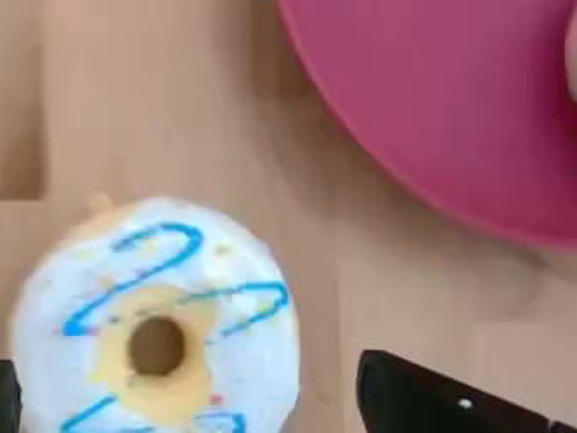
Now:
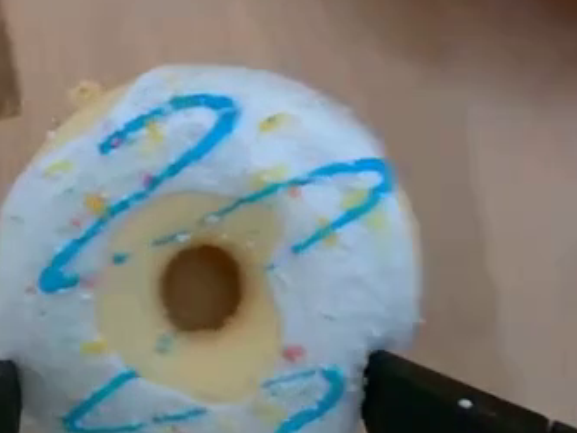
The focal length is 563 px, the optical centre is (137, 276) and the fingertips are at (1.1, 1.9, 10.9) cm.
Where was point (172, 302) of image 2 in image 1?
[135, 353]
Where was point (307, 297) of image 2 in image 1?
[228, 364]
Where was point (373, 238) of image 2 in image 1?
[273, 333]
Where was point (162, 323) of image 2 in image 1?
[130, 366]
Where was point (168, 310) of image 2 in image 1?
[133, 358]
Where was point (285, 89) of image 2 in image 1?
[232, 229]
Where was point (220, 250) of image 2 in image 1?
[175, 324]
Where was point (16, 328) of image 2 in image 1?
[38, 358]
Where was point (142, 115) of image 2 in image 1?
[143, 231]
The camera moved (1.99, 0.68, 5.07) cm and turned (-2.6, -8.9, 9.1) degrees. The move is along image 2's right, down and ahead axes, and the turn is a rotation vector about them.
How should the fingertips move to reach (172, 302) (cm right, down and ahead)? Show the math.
Same point in image 1: (135, 353)
Lens distortion: small
Corrected for the turn = (135, 353) rotated by (2.6, 8.9, -9.1) degrees = (233, 320)
Shift in x = 233 - 172 = 61 px
Pixels from centre = 233 - 137 = 96 px
Depth = (focal length * move right - pixels from centre * move ahead) / shift = (563 * 1.99 - 96 * 5.07) / 61 = (1120.37 - 486.72) / 61 = 633.65 / 61 = 10.4 cm
Right of the camera = (x - centre x) * depth / focal length = (172 - 137) * 10.4 / 563 = 0.6 cm
Down from the camera = (y - centre y) * depth / focal length = (302 - 276) * 10.4 / 563 = 0.5 cm
Offset = (right, down, depth) - fingertips = (0.6, 0.5, 10.4) - (1.1, 1.9, 10.9) = (-0.5, -1.4, -0.5) cm
Between the fingers? maybe
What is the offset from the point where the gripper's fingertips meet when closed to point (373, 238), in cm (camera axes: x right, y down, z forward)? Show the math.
Same point in image 1: (273, 333)
Lens distortion: small
Corrected for the turn = (273, 333) rotated by (2.6, 8.9, -9.1) degrees = (375, 279)
Shift in y = 279 - 238 = 41 px
Pixels from centre = 279 - 276 = 3 px
Depth = (focal length * move down - pixels from centre * move ahead) / shift = (563 * 0.68 - 3 * 5.07) / 41 = (382.84 - 15.21) / 41 = 367.63 / 41 = 9.0 cm
Right of the camera = (x - centre x) * depth / focal length = (373 - 137) * 9.0 / 563 = 3.8 cm
Down from the camera = (y - centre y) * depth / focal length = (238 - 276) * 9.0 / 563 = -0.6 cm
Offset = (right, down, depth) - fingertips = (3.8, -0.6, 9.0) - (1.1, 1.9, 10.9) = (2.7, -2.5, -1.9) cm
Between the fingers? no
